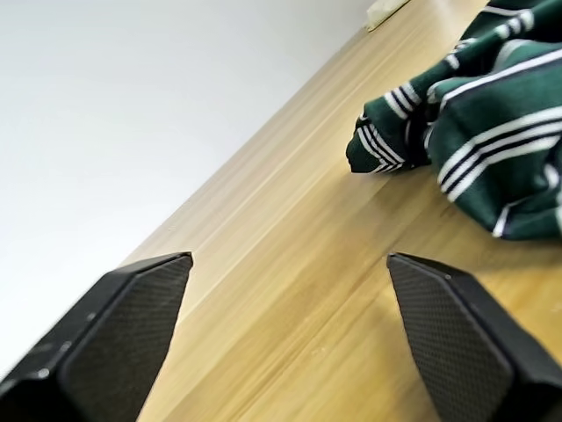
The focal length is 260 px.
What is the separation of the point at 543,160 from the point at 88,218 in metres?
0.637

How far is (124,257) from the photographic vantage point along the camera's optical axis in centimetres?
56.5

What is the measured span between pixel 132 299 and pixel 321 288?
4.04 inches

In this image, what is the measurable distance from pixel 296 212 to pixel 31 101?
21.06 inches

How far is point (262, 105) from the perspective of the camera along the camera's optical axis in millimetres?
637

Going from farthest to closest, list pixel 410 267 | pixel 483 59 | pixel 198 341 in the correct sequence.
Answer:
pixel 198 341 → pixel 483 59 → pixel 410 267

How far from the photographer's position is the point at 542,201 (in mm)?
86

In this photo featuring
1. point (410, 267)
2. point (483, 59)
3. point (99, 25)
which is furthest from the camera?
point (99, 25)

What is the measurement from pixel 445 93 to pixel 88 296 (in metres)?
0.131

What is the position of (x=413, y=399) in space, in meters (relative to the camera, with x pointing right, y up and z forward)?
(0.043, -0.057, 0.089)

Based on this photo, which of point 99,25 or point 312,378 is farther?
point 99,25

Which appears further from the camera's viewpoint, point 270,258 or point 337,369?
point 270,258

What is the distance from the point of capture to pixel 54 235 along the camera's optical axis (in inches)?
19.59

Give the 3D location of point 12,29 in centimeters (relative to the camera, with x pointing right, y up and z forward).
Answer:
(-44.3, 32.6, 41.3)

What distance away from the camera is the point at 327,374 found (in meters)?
0.111

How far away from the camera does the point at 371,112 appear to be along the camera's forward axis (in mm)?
145

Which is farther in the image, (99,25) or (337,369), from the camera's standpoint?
(99,25)

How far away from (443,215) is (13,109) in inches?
25.54

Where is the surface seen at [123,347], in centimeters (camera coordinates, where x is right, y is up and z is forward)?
(-3.7, -2.7, 6.1)

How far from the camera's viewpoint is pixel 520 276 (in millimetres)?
92

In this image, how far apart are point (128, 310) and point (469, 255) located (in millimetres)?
122

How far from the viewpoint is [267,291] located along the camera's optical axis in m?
0.178

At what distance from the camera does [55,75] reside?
1.503ft
